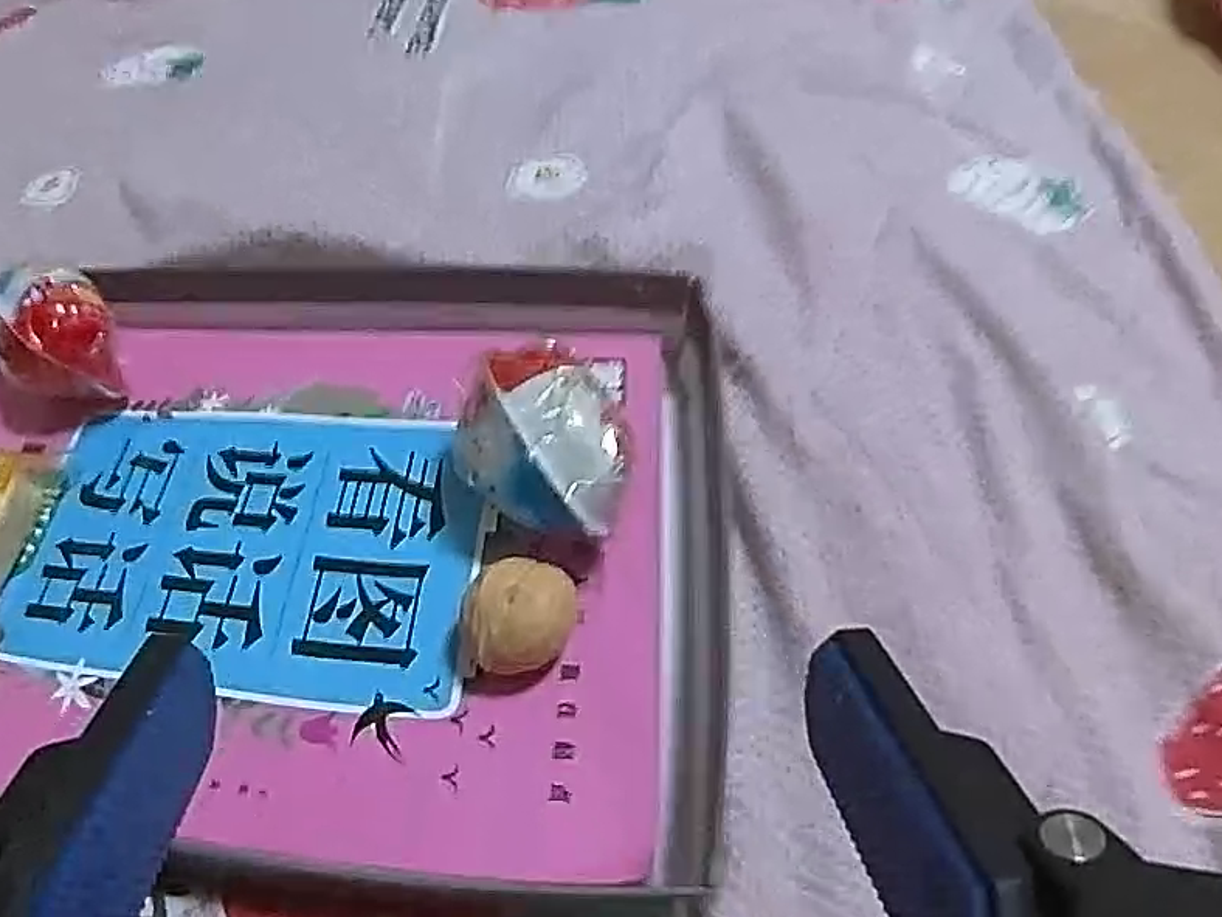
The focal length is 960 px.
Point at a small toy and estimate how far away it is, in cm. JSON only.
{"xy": [521, 607], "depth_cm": 25.6}
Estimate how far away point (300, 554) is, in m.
0.30
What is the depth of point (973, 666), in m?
0.25
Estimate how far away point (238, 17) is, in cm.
63.0
